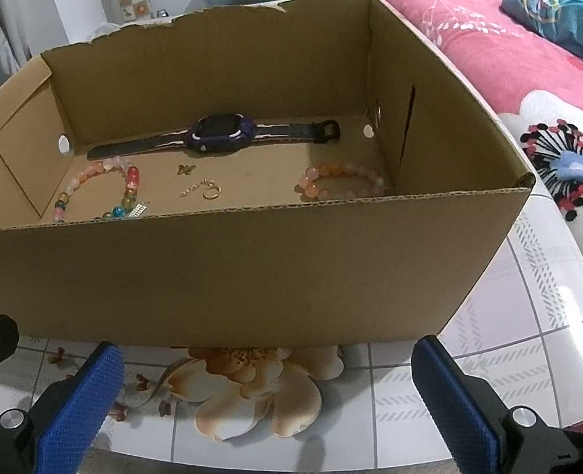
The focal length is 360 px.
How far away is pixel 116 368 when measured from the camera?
9.3 cm

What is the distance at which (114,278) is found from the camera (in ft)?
0.390

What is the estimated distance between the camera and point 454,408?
7.6 cm

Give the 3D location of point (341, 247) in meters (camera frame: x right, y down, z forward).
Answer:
(0.015, 0.003, 0.107)

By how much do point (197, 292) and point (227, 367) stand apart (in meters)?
0.068

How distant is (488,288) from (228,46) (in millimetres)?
254

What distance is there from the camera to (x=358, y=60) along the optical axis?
26.7 centimetres

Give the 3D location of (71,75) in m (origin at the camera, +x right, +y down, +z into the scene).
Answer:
(-0.195, -0.149, 0.256)

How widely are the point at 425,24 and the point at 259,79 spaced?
1.156 feet

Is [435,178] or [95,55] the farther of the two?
[95,55]

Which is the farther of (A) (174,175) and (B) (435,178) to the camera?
(A) (174,175)

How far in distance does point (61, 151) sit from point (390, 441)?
35.2cm

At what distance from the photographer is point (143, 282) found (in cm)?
12.2

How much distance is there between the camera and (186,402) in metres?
0.165

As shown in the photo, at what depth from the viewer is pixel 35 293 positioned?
0.132 metres

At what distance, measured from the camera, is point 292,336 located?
167 millimetres

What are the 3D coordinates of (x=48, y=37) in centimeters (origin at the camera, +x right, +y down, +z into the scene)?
(-124.1, -106.3, 133.7)

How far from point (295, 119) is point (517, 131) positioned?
0.210 metres

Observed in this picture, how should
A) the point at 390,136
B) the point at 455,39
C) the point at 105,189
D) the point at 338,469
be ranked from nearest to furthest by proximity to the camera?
the point at 338,469 → the point at 390,136 → the point at 105,189 → the point at 455,39

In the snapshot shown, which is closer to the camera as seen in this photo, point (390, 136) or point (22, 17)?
point (390, 136)

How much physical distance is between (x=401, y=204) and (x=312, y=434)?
0.122 m

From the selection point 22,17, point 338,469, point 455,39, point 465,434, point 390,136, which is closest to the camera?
point 465,434

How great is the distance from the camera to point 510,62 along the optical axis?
1.087 ft
